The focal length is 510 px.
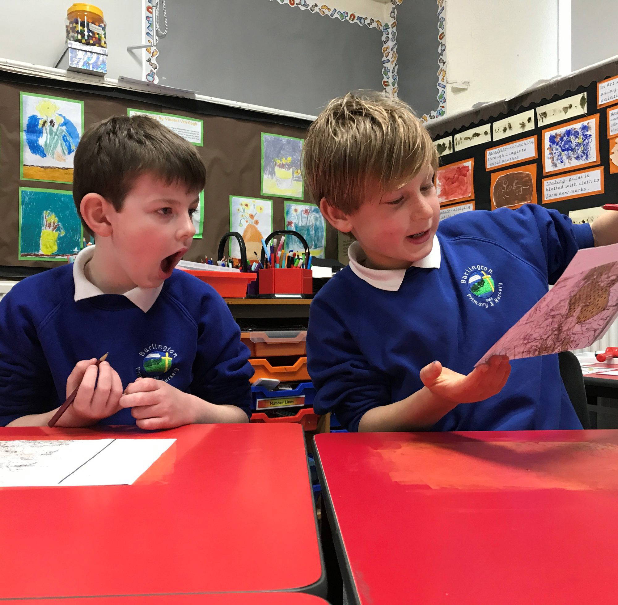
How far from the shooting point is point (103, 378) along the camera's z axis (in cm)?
62

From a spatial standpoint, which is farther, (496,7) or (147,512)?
(496,7)

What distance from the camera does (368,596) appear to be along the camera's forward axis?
25cm

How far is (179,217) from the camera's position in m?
0.82

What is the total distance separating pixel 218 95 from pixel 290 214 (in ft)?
2.26

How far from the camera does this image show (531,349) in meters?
0.51

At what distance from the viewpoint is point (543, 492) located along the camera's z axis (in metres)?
0.39

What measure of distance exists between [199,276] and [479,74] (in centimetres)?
161

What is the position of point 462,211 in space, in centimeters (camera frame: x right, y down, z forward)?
(62, -37, 207)

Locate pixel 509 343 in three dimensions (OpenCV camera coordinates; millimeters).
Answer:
(195, 40, 495)

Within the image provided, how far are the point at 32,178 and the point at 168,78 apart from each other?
86 cm

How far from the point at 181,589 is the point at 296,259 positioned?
1727 millimetres

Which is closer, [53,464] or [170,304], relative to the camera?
[53,464]

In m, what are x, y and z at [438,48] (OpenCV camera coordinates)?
(0.66, -1.30, 2.61)

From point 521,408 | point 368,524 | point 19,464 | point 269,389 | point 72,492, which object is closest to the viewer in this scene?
point 368,524

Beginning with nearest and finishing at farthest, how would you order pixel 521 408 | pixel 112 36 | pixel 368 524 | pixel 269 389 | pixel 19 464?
pixel 368 524, pixel 19 464, pixel 521 408, pixel 269 389, pixel 112 36

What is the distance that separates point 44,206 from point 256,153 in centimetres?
88

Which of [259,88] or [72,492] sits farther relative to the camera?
[259,88]

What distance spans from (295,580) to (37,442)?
41 cm

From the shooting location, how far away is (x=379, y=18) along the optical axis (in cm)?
286

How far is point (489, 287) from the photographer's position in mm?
799

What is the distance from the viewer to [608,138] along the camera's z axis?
159cm

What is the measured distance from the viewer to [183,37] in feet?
7.64
